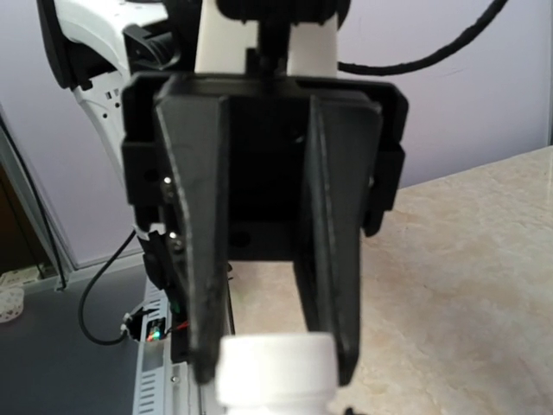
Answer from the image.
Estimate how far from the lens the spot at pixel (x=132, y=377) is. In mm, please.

525

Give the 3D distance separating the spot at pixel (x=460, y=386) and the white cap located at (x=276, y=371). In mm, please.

416

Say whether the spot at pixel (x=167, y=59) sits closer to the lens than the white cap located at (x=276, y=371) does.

nope

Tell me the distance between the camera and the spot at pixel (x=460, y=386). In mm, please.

413

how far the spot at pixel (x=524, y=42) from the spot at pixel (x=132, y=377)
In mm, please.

883

